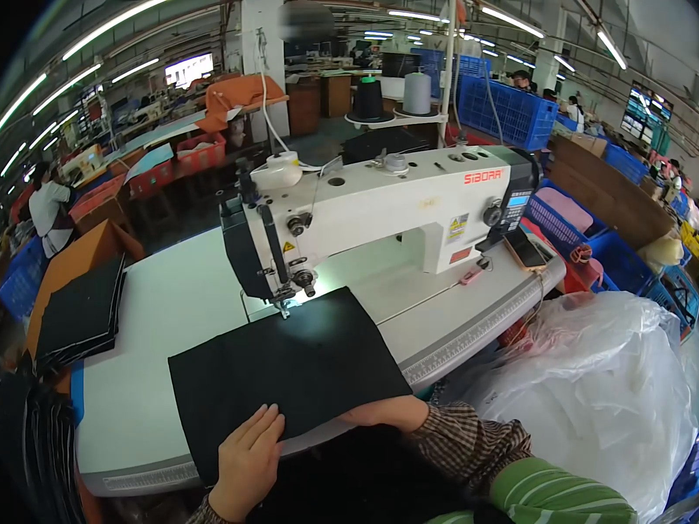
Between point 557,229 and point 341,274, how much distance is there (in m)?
1.60

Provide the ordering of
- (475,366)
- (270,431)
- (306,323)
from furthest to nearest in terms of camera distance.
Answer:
(475,366)
(306,323)
(270,431)

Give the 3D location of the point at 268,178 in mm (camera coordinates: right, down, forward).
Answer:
(-89, -90, 274)

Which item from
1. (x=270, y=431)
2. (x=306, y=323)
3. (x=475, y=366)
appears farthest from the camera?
(x=475, y=366)

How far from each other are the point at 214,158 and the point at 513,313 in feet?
6.36

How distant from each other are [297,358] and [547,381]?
0.56 meters

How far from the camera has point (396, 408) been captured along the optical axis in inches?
11.03

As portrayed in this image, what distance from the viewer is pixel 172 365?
36.3 cm

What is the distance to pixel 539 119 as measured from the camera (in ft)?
4.10

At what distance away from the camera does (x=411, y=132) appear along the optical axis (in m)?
1.28

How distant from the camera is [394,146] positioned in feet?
4.83

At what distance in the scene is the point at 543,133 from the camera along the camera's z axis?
4.474ft

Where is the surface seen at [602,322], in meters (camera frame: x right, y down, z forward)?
(0.621, 0.145, 0.429)

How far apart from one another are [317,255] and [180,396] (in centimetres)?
31.8

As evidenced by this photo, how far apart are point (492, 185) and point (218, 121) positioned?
2.06 meters

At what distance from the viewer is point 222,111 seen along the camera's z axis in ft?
5.59

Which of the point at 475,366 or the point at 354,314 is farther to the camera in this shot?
the point at 475,366

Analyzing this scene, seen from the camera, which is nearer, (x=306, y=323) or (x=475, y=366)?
(x=306, y=323)

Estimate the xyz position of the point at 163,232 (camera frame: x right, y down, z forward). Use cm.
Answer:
(-135.8, -22.0, 159.4)

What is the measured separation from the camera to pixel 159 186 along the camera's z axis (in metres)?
1.57

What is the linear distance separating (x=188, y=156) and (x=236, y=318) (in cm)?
160.3

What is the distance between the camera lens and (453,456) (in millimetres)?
256
